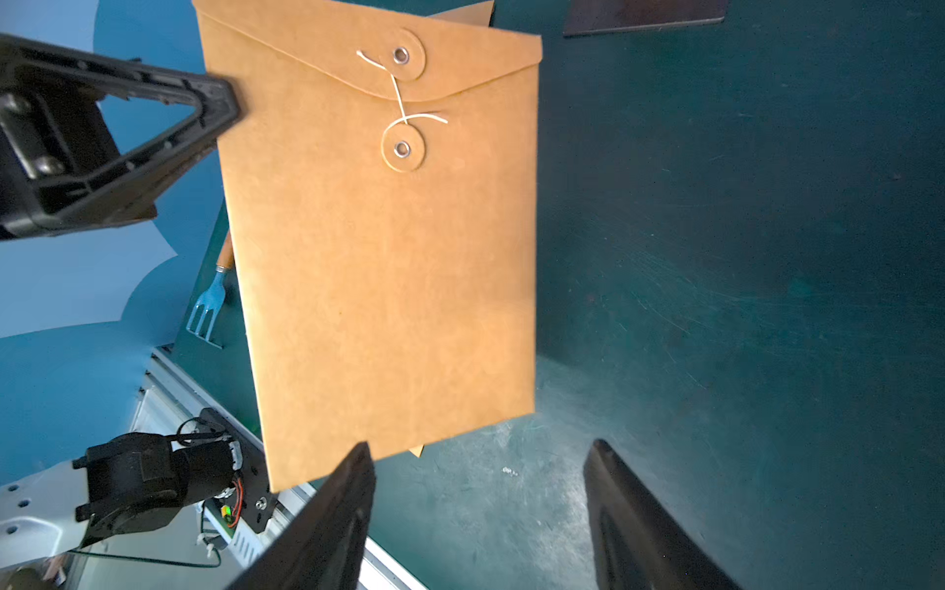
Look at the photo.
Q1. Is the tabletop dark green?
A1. Yes, it is.

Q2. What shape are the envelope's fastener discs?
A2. Round.

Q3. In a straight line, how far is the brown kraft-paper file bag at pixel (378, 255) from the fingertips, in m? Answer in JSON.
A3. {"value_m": 0.107}

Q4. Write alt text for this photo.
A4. A robot gripper holds a brown string-tie envelope above a dark green work surface.

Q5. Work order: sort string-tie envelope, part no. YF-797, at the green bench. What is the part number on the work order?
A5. The part number is YF-797.

